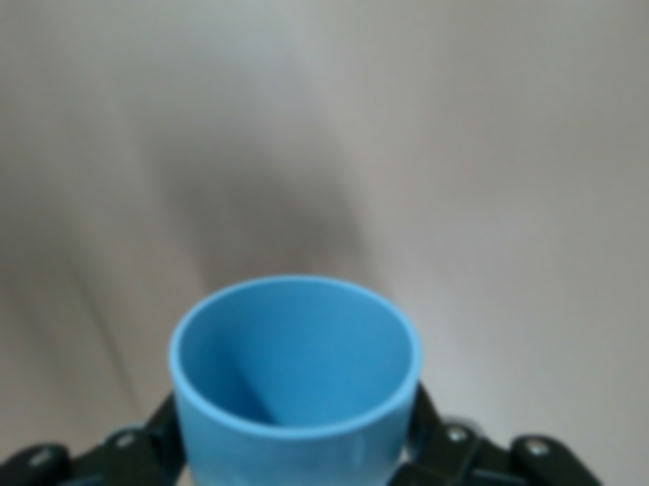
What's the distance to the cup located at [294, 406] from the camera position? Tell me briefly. The cup located at [294, 406] sits 162 millimeters from the camera.
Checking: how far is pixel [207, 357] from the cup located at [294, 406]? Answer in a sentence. A straight line from pixel [207, 357] to the cup located at [294, 406] would be 47 millimeters long.
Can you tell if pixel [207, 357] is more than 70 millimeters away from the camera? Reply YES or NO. YES
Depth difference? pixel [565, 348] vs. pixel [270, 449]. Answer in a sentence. Subtracting the depth of pixel [270, 449] from that of pixel [565, 348] gives 151 millimeters.
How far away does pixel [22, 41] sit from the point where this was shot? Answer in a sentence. The distance from the camera to pixel [22, 41] comes out to 254 millimeters.
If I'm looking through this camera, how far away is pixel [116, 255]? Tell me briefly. The depth at pixel [116, 255] is 253 millimeters.
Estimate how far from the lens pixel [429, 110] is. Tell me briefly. The camera is separated from pixel [429, 110] by 249 millimeters.
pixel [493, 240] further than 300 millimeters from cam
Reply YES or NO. NO
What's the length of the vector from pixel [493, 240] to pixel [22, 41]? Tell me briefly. The estimated distance from pixel [22, 41] to pixel [493, 240] is 330 millimeters.
